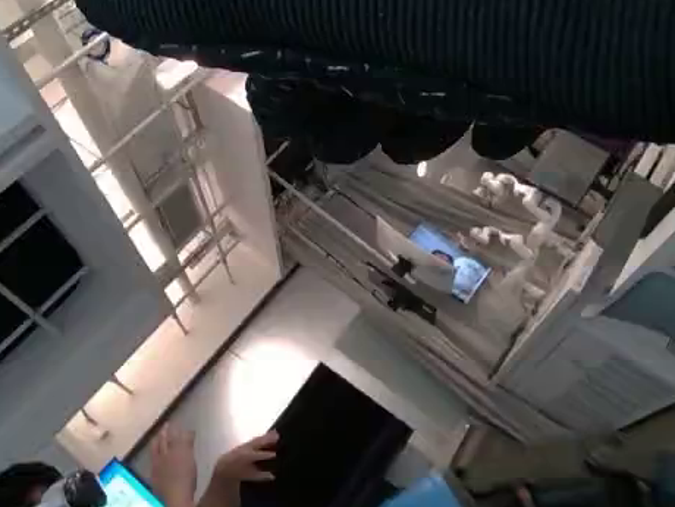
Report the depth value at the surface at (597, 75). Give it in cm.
~5.8 cm.
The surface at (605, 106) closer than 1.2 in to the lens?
No.
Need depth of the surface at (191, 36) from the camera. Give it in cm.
~7.9 cm.
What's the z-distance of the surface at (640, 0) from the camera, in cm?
~5.3 cm.
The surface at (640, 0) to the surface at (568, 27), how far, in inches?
~0.3 in.
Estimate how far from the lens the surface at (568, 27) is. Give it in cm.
~5.7 cm.
